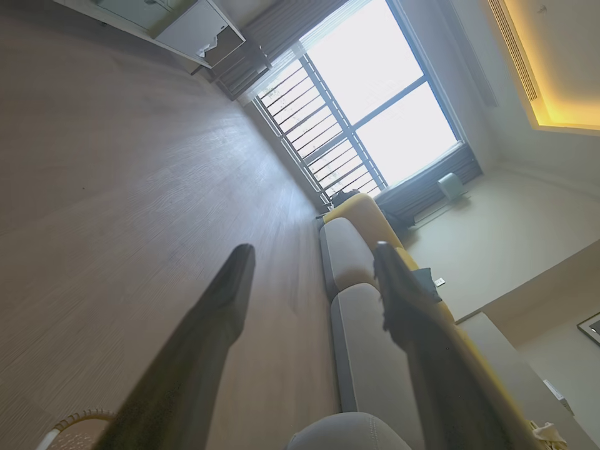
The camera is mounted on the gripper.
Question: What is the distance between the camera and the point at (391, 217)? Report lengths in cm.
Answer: 348.1 cm

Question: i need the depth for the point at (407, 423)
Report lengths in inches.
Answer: 39.9 in

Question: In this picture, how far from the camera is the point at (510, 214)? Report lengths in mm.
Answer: 2719 mm

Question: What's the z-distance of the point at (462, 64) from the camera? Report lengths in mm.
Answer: 3083 mm

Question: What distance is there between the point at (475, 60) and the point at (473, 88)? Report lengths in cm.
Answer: 31.6 cm

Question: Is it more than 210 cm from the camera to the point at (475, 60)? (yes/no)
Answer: Yes

